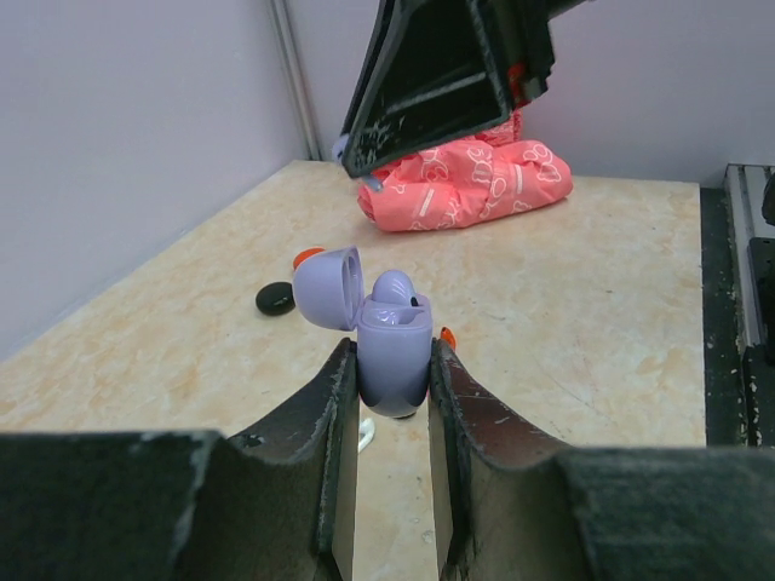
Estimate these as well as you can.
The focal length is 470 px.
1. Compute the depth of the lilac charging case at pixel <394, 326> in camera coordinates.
about 12.0 cm
